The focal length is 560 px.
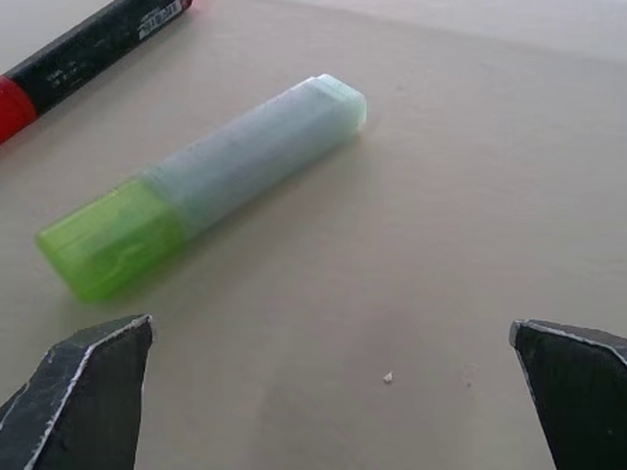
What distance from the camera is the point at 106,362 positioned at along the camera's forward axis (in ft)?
0.249

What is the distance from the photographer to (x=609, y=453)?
0.073 meters

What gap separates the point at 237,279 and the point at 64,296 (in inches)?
2.06

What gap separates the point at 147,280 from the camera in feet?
0.537

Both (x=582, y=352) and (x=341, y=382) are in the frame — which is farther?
(x=341, y=382)

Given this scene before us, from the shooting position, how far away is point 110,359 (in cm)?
7.8

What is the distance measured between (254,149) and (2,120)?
0.095 metres

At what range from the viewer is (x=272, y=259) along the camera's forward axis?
6.57 inches

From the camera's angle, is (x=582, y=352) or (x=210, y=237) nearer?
(x=582, y=352)

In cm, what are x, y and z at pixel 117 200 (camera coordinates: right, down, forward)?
(-5.7, -1.0, 16.0)

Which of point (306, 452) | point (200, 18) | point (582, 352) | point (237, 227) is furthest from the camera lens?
point (200, 18)

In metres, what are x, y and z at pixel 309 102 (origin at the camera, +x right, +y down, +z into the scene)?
(-0.001, -0.044, 0.189)

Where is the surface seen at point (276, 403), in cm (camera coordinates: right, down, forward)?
(-0.9, 4.2, 13.5)

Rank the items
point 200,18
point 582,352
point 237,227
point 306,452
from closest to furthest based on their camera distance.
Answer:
1. point 582,352
2. point 306,452
3. point 237,227
4. point 200,18

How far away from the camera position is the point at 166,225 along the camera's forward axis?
0.533 ft

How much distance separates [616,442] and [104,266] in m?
0.128

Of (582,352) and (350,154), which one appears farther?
(350,154)

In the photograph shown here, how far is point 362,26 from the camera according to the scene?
0.774 ft

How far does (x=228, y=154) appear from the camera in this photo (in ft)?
0.578

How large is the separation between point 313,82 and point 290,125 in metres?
0.021

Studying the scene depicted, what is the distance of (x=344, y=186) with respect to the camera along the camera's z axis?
0.183 m

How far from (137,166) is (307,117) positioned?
61mm
